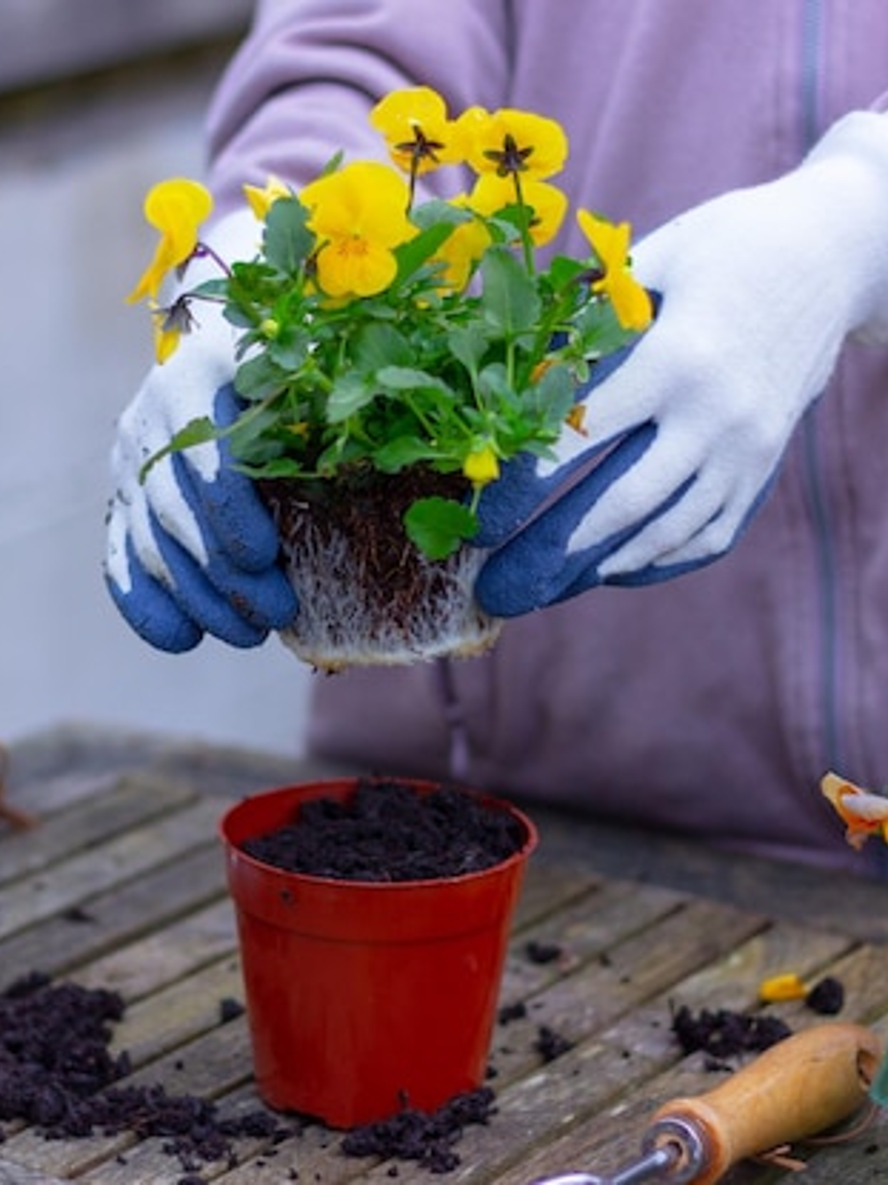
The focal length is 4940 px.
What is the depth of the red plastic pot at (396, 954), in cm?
182.8
